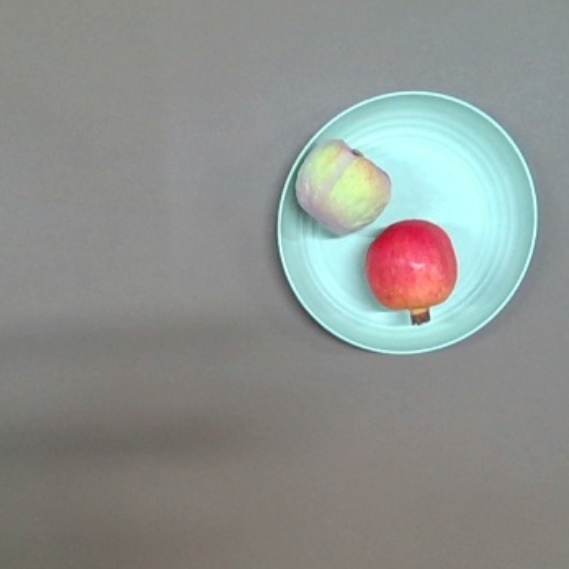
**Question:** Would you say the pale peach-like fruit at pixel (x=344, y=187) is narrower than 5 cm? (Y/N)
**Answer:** N.

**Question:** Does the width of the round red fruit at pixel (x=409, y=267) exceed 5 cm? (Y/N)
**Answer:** Y.

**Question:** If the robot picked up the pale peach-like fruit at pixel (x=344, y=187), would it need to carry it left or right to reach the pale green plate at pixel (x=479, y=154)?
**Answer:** right

